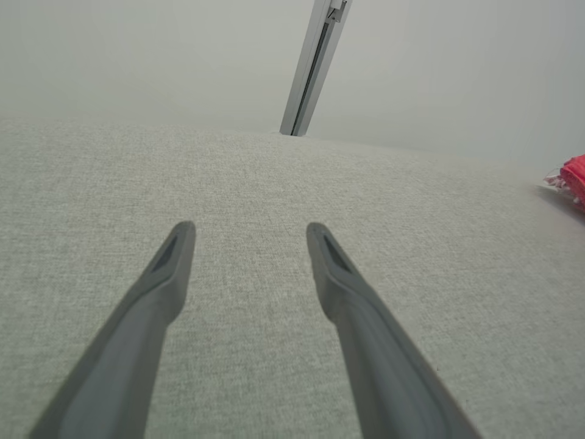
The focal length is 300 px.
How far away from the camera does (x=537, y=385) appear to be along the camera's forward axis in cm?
16.1

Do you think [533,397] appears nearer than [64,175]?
Yes

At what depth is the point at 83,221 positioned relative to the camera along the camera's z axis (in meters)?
0.158

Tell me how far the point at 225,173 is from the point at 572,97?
99.9cm

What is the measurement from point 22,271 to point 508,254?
1.044 ft

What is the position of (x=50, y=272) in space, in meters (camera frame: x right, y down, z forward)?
(-0.115, 0.025, 0.129)

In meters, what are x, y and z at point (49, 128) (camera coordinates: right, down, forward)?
(-0.210, -0.079, 0.232)

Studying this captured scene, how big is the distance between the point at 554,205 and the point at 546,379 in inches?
11.27

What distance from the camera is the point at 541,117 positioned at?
821mm

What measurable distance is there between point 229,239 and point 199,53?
0.475 metres

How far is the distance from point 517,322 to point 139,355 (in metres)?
0.215

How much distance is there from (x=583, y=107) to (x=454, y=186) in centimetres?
83.2

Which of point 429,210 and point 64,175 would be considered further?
point 429,210

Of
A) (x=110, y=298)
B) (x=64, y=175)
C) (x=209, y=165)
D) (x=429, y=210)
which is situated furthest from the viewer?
(x=429, y=210)

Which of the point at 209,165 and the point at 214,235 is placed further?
the point at 209,165

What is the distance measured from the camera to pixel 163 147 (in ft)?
0.819

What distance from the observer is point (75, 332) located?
0.374ft

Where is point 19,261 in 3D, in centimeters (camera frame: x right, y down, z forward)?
(-13.1, 2.1, 12.8)

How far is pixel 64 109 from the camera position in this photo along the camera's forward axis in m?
0.508

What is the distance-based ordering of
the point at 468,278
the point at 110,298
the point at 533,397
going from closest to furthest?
the point at 110,298, the point at 533,397, the point at 468,278

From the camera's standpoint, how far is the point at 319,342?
0.469 ft

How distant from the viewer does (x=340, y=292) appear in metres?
0.078

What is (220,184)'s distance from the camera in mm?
221
